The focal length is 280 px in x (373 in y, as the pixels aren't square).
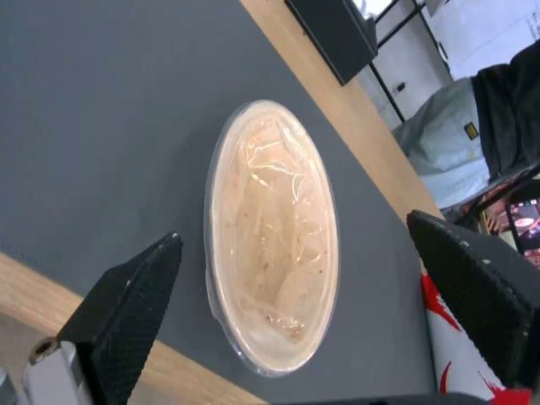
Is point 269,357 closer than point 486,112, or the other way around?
point 269,357

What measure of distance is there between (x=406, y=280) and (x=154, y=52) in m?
0.528

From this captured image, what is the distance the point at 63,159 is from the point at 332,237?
24.2cm

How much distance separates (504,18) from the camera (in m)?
2.098

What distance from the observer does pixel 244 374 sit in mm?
236

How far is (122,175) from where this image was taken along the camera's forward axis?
0.214m

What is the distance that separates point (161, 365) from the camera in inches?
7.60

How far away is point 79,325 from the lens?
0.071 m

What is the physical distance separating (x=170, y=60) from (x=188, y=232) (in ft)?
0.470

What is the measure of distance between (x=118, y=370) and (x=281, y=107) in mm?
247

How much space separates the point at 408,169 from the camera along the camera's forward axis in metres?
0.820

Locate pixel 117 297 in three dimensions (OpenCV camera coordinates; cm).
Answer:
(-4.3, 2.0, 7.8)

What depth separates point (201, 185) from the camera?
265mm

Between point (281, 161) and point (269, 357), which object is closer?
point (269, 357)

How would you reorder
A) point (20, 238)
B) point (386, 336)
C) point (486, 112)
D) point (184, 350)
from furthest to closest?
point (486, 112)
point (386, 336)
point (184, 350)
point (20, 238)

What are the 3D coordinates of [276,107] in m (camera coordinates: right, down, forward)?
(0.008, -0.075, 0.283)

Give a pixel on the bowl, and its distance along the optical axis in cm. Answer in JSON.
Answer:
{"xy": [275, 236], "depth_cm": 29.0}

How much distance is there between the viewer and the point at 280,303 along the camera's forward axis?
0.261m
